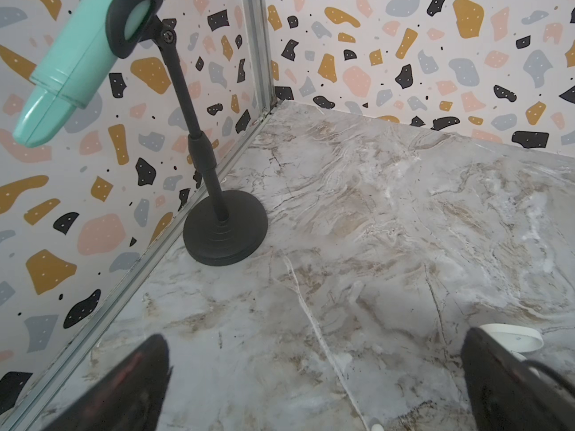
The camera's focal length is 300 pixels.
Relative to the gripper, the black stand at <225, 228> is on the left.
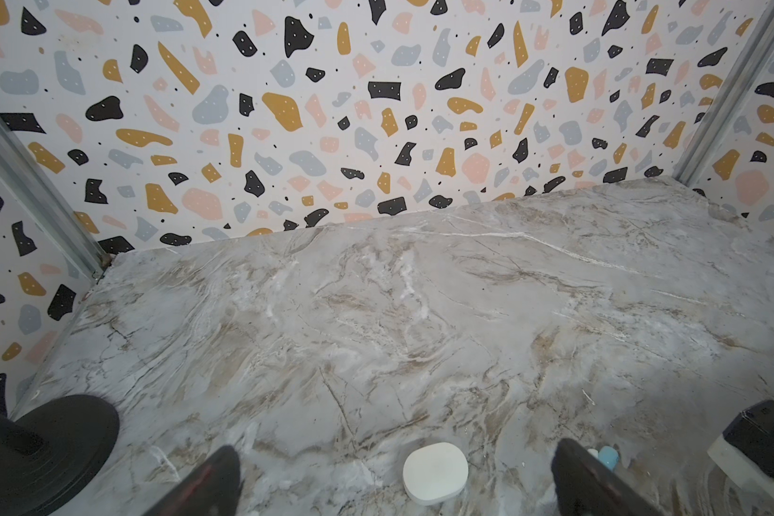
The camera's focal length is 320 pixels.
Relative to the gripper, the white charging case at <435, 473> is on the right.
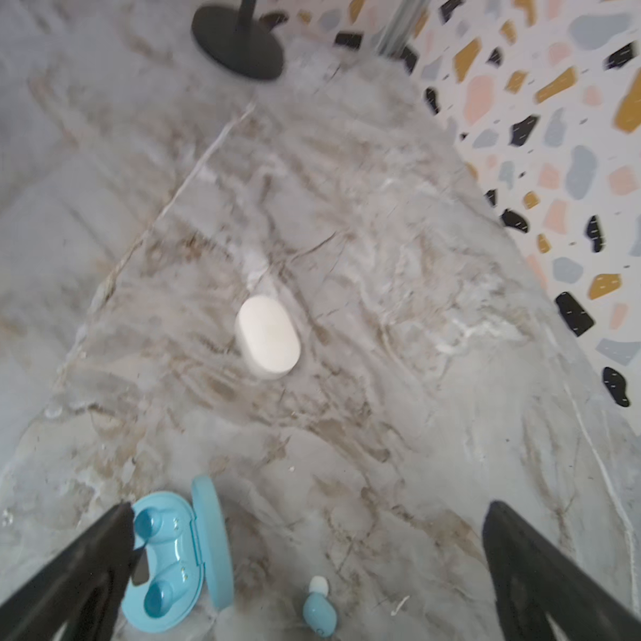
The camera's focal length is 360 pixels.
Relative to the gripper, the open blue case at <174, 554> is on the left.
